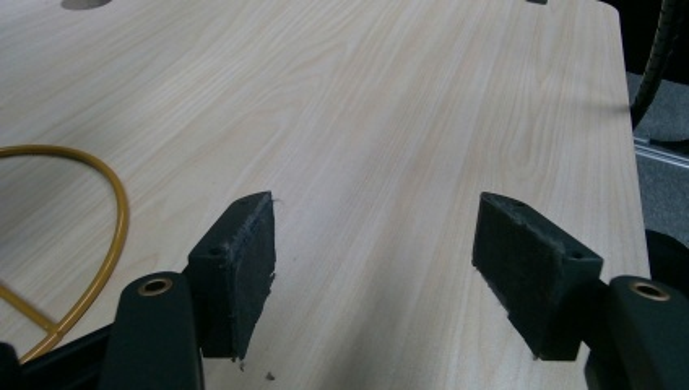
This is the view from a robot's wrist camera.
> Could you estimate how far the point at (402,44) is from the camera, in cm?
32.1 centimetres
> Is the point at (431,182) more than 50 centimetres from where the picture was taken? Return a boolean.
false
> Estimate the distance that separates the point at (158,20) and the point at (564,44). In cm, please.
39.0 centimetres
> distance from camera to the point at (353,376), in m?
0.149 metres
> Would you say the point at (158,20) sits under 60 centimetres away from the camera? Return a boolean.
true
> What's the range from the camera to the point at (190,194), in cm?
20.7 centimetres
